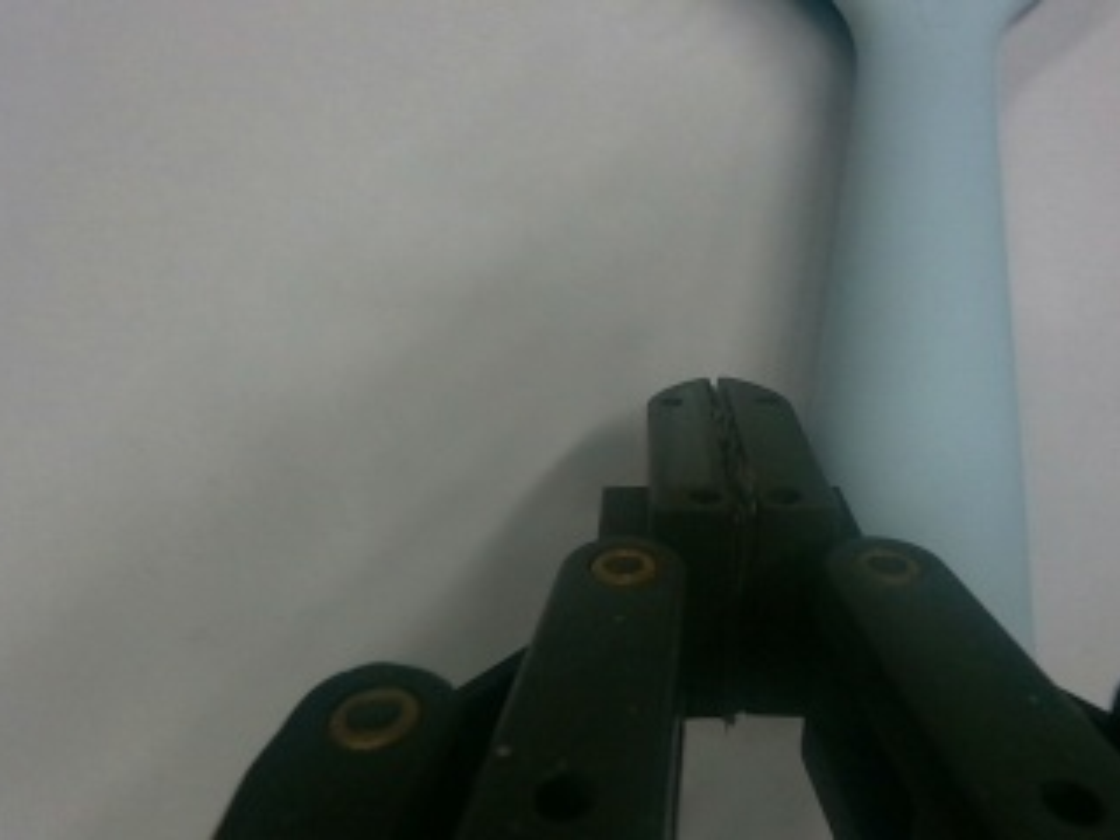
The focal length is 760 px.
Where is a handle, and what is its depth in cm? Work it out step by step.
Pixel: (922, 316)
Opposite edges: (834, 322), (1009, 321)
Apparent size = √((1009 − 834)² + (322 − 321)²) = 175 px
Actual size ≈ 2.2 cm
Distance = focal length × actual size / apparent size = 760 × 2.2 / 175 = 9.6 cm
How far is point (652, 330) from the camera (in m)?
0.12
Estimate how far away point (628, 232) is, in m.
0.13
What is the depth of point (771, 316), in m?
0.12
